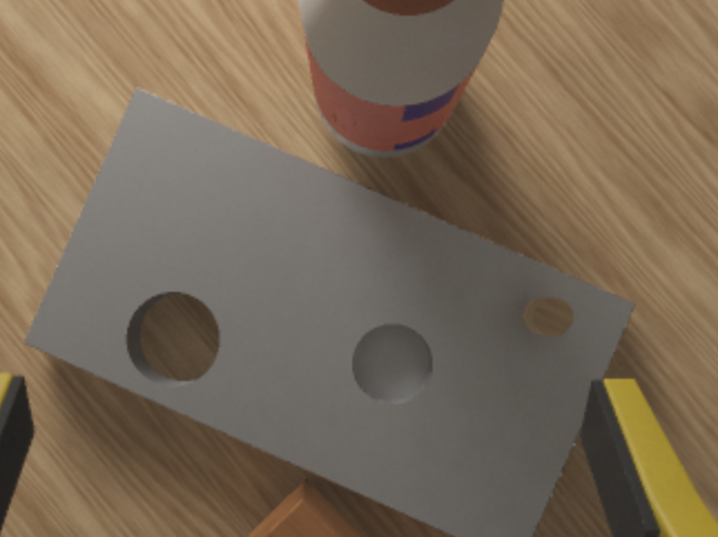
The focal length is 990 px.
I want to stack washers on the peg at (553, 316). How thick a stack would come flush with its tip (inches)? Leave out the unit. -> 0.7
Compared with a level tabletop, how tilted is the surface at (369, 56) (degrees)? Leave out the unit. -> 70
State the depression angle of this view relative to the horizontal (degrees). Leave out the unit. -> 88
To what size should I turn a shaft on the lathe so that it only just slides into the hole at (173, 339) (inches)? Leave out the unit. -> 1.2
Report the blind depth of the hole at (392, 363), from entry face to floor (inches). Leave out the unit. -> 0.5
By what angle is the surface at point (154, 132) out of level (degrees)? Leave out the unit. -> 0
